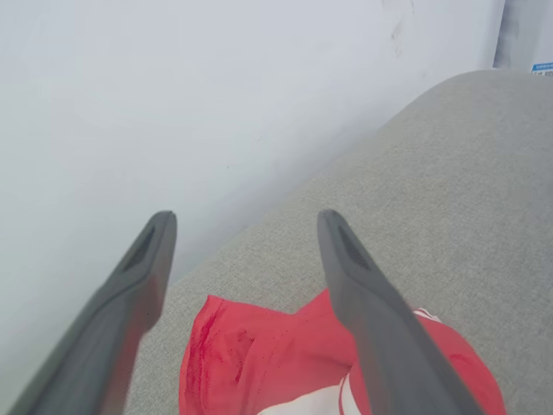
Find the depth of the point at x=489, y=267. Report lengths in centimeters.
Approximately 29.8cm.

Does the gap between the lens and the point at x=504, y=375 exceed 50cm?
No.

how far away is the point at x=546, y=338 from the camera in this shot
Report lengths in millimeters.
Approximately 250mm.

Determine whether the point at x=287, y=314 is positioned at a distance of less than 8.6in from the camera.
No.

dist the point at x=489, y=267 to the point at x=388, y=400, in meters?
Approximately 0.282m.

